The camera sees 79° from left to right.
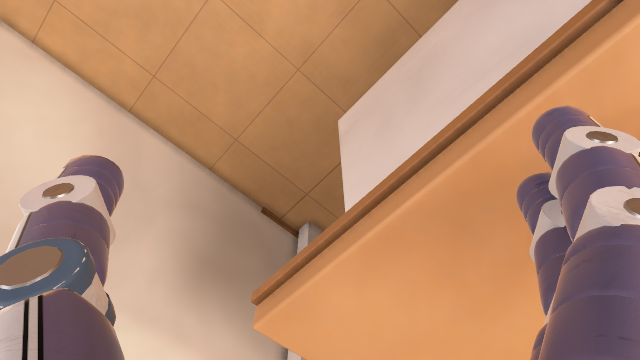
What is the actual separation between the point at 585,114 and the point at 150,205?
46.20 inches

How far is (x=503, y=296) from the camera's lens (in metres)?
0.50

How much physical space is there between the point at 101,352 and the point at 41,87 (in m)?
1.36

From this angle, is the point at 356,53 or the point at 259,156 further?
the point at 259,156

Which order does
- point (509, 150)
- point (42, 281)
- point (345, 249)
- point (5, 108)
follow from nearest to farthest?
point (42, 281) → point (509, 150) → point (345, 249) → point (5, 108)

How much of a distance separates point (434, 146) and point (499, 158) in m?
0.07

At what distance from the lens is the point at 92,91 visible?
1.29m

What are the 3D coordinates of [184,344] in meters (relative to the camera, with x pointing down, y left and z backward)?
(0.388, 0.320, -0.917)

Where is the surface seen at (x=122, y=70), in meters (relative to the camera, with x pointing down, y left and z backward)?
(-0.360, 0.650, -1.278)

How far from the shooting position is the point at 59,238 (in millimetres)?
85

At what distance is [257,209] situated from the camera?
1.52 m

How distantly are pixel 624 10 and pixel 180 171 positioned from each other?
49.11 inches

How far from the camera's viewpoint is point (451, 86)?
32.06 inches

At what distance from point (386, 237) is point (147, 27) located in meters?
1.12

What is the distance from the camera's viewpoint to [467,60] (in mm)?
832

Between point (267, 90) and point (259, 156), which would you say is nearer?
point (267, 90)

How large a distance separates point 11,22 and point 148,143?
537mm

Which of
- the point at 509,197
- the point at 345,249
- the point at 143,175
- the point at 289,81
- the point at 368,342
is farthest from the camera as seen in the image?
the point at 289,81

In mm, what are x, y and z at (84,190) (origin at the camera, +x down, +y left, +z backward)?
(3, 64, -105)

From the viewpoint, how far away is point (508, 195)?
42.2 cm

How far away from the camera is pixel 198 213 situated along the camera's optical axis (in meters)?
1.26

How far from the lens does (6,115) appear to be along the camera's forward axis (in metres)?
0.99

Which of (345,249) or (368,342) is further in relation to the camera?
(368,342)
